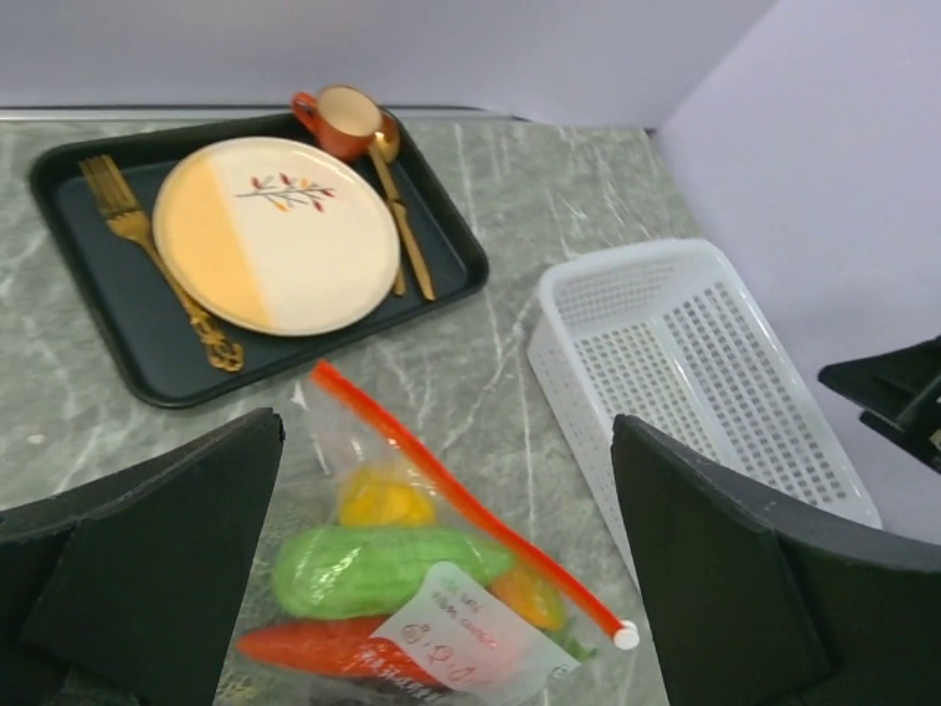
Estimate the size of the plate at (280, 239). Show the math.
Physical span: about 21.0 cm
Edge pixels: (157, 197), (394, 276)
Span in the image = sqrt((394 - 157)^2 + (276 - 197)^2) = 250 px
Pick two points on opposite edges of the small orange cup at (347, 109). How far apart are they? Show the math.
Physical span: about 6.4 cm
Edge pixels: (315, 135), (366, 95)
Span in the image = sqrt((366 - 315)^2 + (135 - 95)^2) = 65 px
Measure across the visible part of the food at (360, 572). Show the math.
Physical span: about 12.2 cm
Edge pixels: (272, 572), (503, 572)
Span in the image = 503 - 272 = 231 px
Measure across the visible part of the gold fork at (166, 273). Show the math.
Physical span: about 21.4 cm
Edge pixels: (87, 159), (233, 370)
Span in the image = sqrt((233 - 87)^2 + (370 - 159)^2) = 257 px
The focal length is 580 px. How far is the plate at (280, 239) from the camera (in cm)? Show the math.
Distance = focal length * physical span / span in the image = 580 * 21.0 / 250 = 48.7 cm
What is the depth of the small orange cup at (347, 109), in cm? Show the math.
Distance = focal length * physical span / span in the image = 580 * 6.4 / 65 = 57.1 cm
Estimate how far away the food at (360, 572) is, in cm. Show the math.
Distance = focal length * physical span / span in the image = 580 * 12.2 / 231 = 30.6 cm
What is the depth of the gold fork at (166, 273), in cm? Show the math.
Distance = focal length * physical span / span in the image = 580 * 21.4 / 257 = 48.3 cm
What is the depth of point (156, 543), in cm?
9.1
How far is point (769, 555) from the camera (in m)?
0.072
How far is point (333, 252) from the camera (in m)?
0.531
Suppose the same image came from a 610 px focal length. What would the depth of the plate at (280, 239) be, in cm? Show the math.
Distance = focal length * physical span / span in the image = 610 * 21.0 / 250 = 51.2 cm
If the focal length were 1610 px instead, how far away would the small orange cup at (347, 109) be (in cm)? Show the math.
Distance = focal length * physical span / span in the image = 1610 * 6.4 / 65 = 158.5 cm
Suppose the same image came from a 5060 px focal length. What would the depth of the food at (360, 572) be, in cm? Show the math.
Distance = focal length * physical span / span in the image = 5060 * 12.2 / 231 = 267.2 cm
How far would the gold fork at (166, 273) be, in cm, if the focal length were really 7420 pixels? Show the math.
Distance = focal length * physical span / span in the image = 7420 * 21.4 / 257 = 617.9 cm
